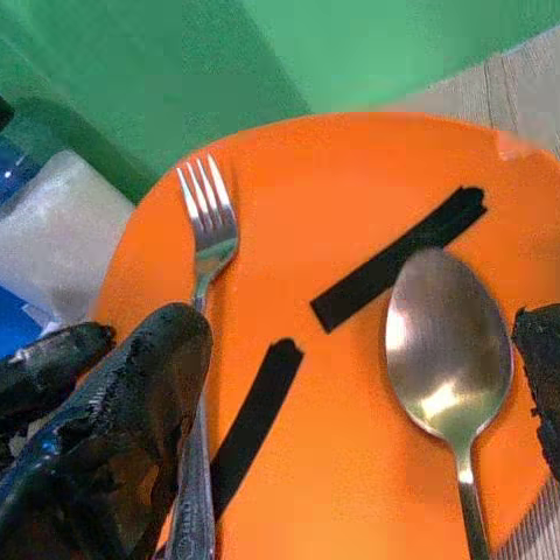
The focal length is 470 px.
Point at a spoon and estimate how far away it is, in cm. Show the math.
Position in the image: (447, 351)
Edge pixels: (403, 407), (505, 400)
Apparent size = sqrt((505 - 403)**2 + (407 - 400)**2) = 102 px
Physical size ~ 3.3 cm
Distance from the camera = focal length * physical size / apparent size = 470 * 3.3 / 102 = 15.2 cm
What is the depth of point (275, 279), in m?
0.21
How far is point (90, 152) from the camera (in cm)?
38.6
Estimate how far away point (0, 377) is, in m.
0.21
